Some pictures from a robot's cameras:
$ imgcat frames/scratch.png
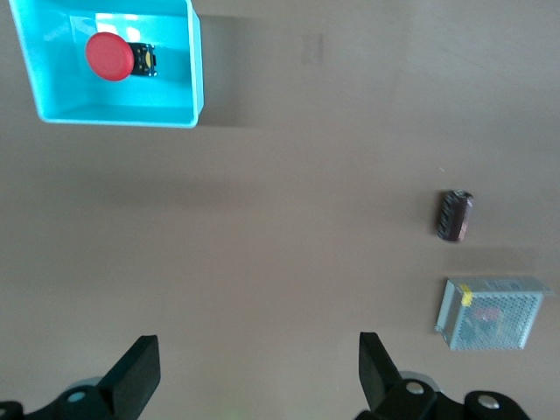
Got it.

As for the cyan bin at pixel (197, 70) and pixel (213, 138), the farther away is pixel (213, 138).
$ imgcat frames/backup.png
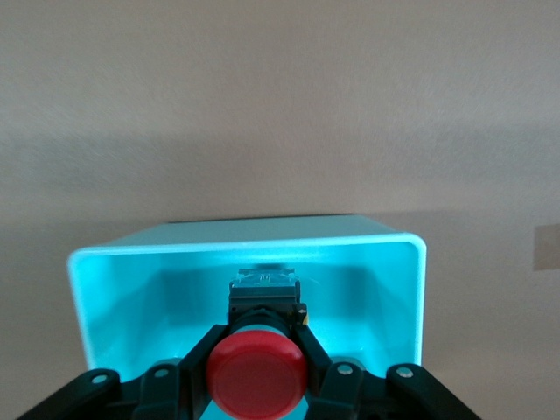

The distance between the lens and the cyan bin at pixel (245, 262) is 21.0 cm.
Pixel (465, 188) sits 20.1 cm from the camera.
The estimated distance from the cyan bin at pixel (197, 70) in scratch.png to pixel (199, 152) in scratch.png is 10.4 cm.
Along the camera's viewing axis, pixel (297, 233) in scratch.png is 44.2 cm out.
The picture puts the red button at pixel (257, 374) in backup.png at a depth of 12.4 cm.
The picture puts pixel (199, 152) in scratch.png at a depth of 39.6 cm.
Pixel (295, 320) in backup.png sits 16.1 cm from the camera.
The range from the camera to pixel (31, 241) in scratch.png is 43.4 cm.
